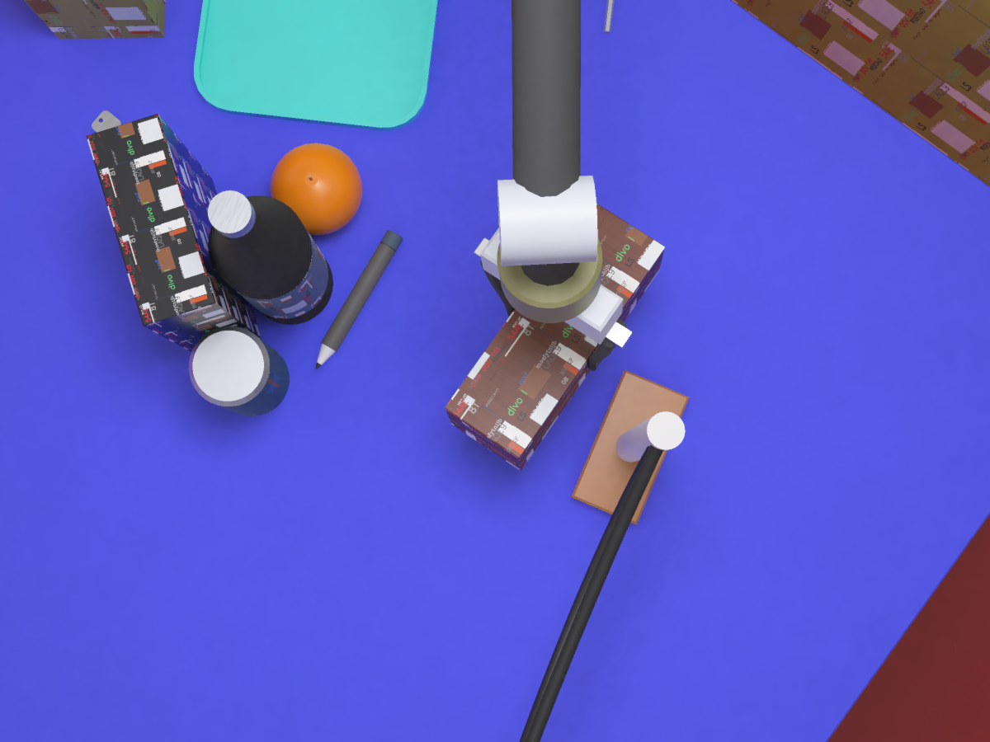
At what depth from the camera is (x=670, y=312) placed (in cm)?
125.7

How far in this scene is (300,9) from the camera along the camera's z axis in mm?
1282

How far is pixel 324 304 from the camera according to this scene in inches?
49.09

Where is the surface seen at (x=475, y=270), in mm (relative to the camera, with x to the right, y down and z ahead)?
(-18, -92, 1261)

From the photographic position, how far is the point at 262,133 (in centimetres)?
127.3

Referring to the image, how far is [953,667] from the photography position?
189.0cm

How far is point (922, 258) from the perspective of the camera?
1.263 metres

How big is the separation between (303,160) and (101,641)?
45.8 cm

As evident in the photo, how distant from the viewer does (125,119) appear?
127.3cm

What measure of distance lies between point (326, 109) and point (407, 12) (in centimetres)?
11.7

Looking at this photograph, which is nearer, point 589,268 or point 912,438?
point 589,268

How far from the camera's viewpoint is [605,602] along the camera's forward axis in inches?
48.47

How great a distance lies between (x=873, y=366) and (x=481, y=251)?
16.74 inches

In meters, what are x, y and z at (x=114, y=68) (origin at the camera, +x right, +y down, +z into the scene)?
(-0.350, -0.278, 1.278)

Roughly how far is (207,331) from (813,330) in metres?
0.537

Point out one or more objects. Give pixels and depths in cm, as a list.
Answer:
- marker (359,296): 124.1 cm
- box (166,231): 104.9 cm

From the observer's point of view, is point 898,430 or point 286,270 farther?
point 898,430

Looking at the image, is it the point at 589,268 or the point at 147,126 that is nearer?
the point at 589,268
